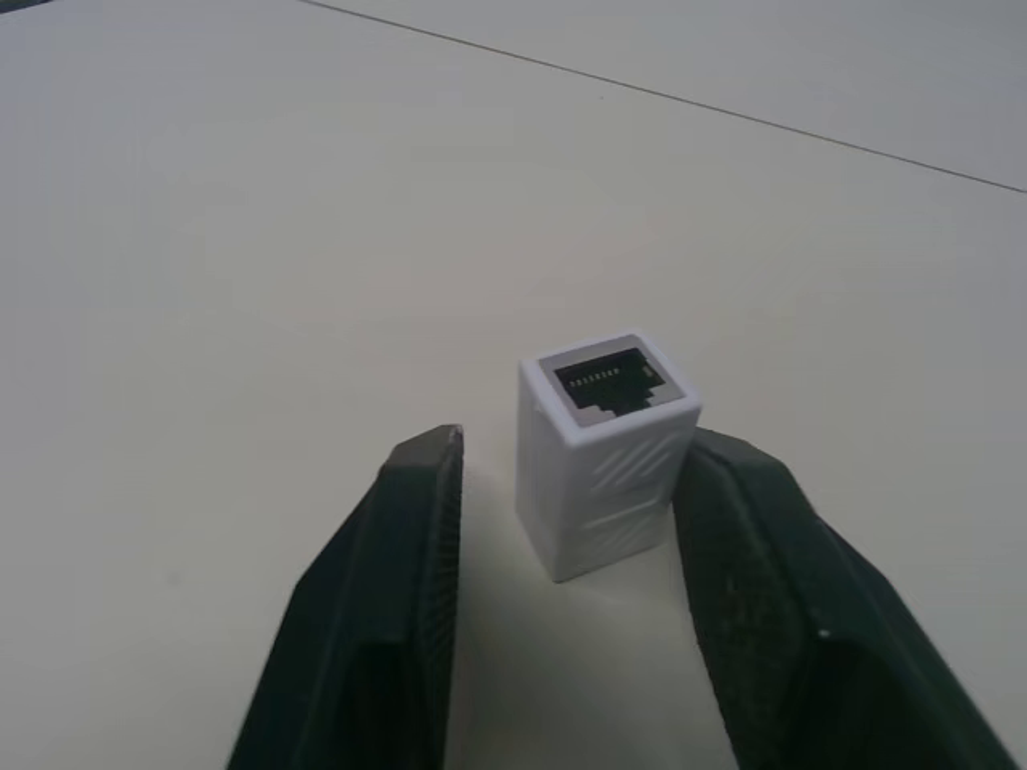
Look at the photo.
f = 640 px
the white coupler - width: 2.4 centimetres
length estimate for the white coupler: 3.4 centimetres
the white coupler camera range: 8.1 centimetres
